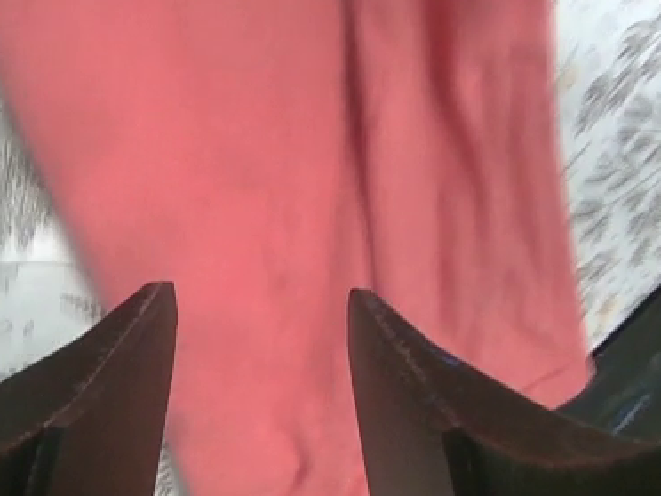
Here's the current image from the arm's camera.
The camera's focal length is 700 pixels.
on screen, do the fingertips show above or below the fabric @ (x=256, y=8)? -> below
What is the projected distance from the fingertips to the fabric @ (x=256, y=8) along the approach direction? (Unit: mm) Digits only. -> 120
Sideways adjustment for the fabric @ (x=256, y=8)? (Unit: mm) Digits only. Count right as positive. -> -2
